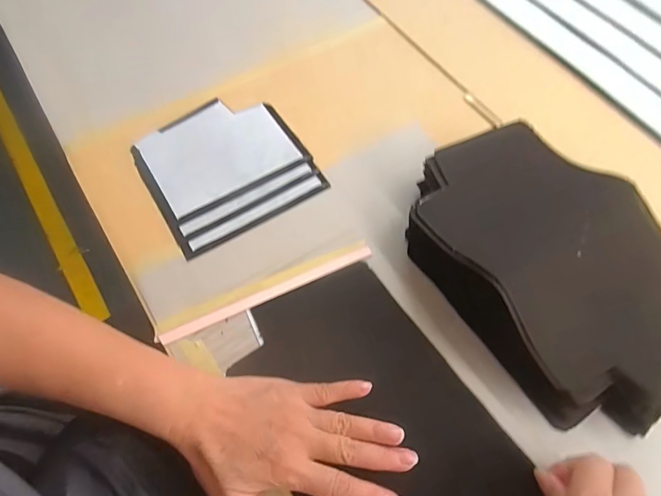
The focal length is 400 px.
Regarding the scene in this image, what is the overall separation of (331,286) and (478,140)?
0.225m

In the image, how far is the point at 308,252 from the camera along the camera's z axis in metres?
0.414

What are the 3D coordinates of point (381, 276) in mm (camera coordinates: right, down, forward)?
(52, 29, 411)

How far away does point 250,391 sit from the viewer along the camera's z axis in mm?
324

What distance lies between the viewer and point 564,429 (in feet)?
1.152

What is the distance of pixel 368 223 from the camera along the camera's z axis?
433 mm

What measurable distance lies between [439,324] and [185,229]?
10.72 inches

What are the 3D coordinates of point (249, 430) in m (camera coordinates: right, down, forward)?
(-0.061, 0.136, 0.302)

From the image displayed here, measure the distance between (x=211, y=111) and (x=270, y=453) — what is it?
0.380 meters

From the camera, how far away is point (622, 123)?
0.513m

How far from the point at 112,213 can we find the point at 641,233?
550mm

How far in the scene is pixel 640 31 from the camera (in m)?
0.579

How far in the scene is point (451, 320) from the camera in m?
0.402

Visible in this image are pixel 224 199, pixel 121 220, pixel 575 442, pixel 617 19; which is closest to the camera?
pixel 575 442

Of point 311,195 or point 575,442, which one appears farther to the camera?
point 311,195

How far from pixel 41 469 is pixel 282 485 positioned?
187 millimetres

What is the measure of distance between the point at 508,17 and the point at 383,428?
597mm

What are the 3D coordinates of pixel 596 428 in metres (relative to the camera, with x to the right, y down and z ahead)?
(0.231, 0.157, 0.356)

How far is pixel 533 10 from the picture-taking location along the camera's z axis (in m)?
0.594

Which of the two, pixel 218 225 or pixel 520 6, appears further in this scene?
pixel 520 6

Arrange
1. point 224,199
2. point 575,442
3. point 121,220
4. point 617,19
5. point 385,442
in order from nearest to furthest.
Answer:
point 385,442 < point 575,442 < point 224,199 < point 121,220 < point 617,19

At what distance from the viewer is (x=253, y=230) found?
420 mm

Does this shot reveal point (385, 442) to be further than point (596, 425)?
No
